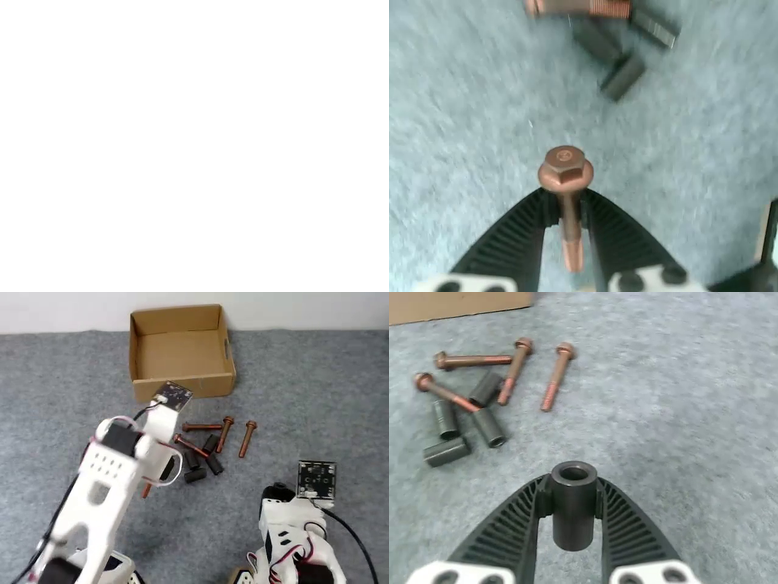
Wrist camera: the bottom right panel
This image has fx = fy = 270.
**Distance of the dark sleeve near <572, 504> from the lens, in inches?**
Depth: 4.7 in.

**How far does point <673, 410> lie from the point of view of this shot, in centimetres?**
Its depth is about 26.7 cm.

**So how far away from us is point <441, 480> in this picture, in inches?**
Roughly 9.4 in from the viewpoint.

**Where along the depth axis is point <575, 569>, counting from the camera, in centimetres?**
Looks like 21.3 cm.

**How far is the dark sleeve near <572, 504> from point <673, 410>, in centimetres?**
It's about 18.1 cm.

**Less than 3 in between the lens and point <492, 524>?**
No

